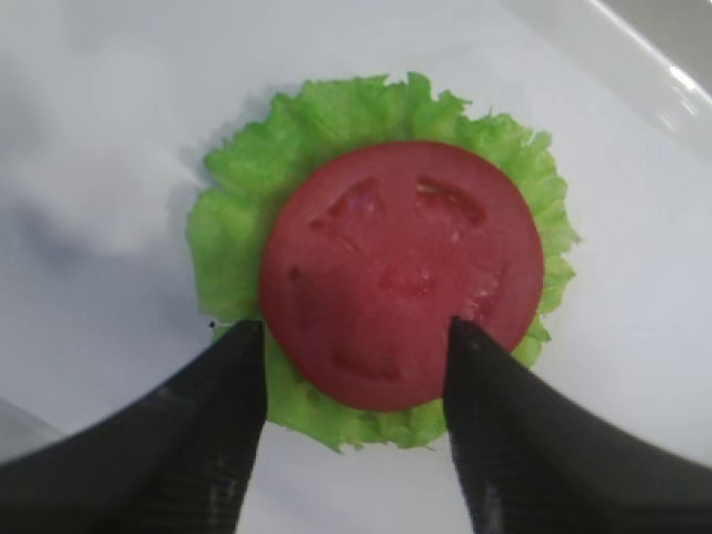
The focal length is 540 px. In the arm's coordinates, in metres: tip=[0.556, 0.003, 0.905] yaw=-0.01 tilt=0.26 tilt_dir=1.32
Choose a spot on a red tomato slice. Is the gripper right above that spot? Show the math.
Red tomato slice: at (404, 236)
Going straight down, the gripper lands at: (348, 319)
Offset right in the image ≈ 0.016 m
Offset up in the image ≈ 0.024 m
Image right, in the arm's axes = (cos(yaw), sin(yaw)) = (cos(-0.01), sin(-0.01)) = (1.000, -0.010)
Image up, in the arm's axes = (-sin(yaw), cos(yaw)) = (0.010, 1.000)
Move = offset right × image right + offset up × image up = 0.016 × (1.000, -0.010) + 0.024 × (0.010, 1.000) = (0.016, 0.024) m
New position = tip + move = (0.556, 0.003) + (0.016, 0.024) = (0.572, 0.027) m
Distance to move = √(0.016² + 0.024²) = 0.029 m
Lined up (within 0.02 m)? 0.029 ≥ 0.02, so no
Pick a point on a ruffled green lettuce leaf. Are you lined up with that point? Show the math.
Ruffled green lettuce leaf: at (332, 119)
Going straight down, the gripper lands at: (348, 319)
Offset right in the image ≈ -0.005 m
Offset up in the image ≈ 0.059 m
Image right, in the arm's axes = (cos(yaw), sin(yaw)) = (cos(-0.01), sin(-0.01)) = (1.000, -0.010)
Image up, in the arm's axes = (-sin(yaw), cos(yaw)) = (0.010, 1.000)
Move = offset right × image right + offset up × image up = -0.005 × (1.000, -0.010) + 0.059 × (0.010, 1.000) = (-0.004, 0.059) m
New position = tip + move = (0.556, 0.003) + (-0.004, 0.059) = (0.552, 0.062) m
Distance to move = √((-0.004)² + 0.059²) = 0.059 m
Lined up (within 0.02 m)? 0.059 ≥ 0.02, so no
